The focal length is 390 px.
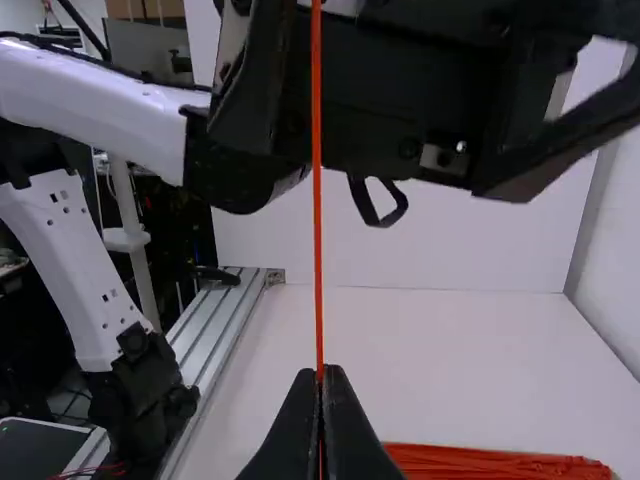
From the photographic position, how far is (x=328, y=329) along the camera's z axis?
28.78 inches

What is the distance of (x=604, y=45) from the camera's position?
0.641m

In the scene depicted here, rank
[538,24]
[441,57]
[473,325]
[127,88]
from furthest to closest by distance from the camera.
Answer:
[473,325] → [127,88] → [441,57] → [538,24]

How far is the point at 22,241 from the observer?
1.141 ft

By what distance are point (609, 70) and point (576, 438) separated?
0.587 m

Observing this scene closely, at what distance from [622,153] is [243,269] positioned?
30.09 inches

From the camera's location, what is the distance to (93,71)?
26.7 centimetres

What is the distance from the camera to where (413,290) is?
0.855 m

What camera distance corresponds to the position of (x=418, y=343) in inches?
27.32

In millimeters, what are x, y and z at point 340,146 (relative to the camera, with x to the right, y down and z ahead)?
(6, -33, 133)

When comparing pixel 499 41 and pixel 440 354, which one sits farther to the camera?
pixel 440 354

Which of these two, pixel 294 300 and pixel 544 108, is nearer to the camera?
pixel 544 108

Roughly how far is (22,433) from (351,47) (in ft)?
2.283

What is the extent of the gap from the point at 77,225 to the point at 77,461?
0.293 m

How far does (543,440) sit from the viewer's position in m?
0.513

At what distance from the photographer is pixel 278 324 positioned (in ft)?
2.452

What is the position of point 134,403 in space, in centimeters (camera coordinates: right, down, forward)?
(-19.0, 16.2, 39.6)

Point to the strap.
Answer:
(317, 200)
